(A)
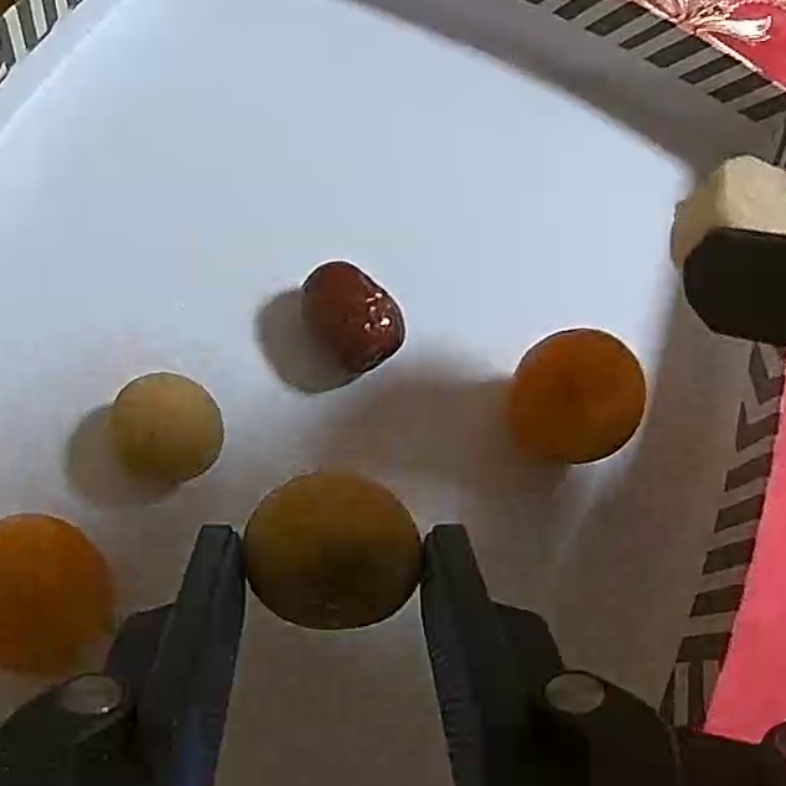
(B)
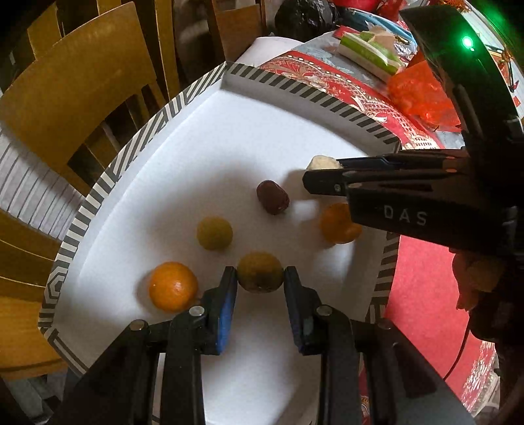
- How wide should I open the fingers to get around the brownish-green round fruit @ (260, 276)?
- Roughly 2.7 centimeters.
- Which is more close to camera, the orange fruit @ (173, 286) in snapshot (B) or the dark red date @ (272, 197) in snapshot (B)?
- The orange fruit.
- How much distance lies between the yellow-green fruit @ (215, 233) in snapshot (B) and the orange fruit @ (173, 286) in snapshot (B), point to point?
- Roughly 4.4 centimeters.
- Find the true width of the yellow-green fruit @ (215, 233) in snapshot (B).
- Roughly 2.4 centimeters.
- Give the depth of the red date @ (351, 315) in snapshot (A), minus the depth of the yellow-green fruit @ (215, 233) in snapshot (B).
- 4.9 centimeters.
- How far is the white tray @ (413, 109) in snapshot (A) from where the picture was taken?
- Roughly 22.6 centimeters.
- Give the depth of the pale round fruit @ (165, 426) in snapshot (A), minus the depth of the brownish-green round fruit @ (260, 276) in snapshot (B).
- 4.7 centimeters.
